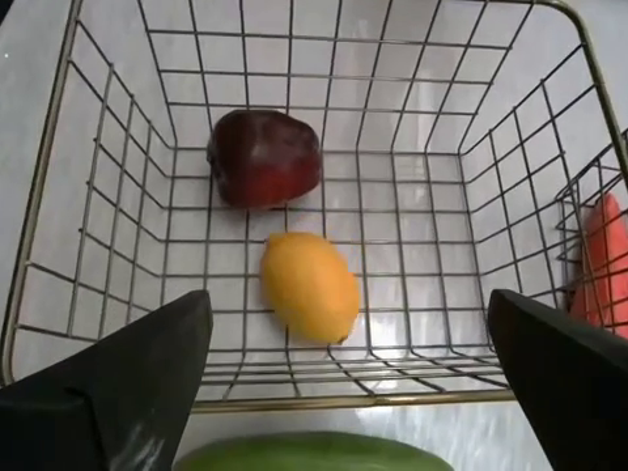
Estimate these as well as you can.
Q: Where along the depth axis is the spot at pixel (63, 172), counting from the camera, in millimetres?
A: 318 millimetres
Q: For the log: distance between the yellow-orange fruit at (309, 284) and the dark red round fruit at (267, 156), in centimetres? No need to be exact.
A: 9 centimetres
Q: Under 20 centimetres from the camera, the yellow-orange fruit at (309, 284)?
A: nope
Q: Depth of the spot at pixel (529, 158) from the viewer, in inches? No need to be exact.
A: 15 inches
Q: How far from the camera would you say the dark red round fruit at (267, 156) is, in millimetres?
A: 274 millimetres
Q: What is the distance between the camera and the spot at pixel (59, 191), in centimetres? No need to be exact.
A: 31 centimetres
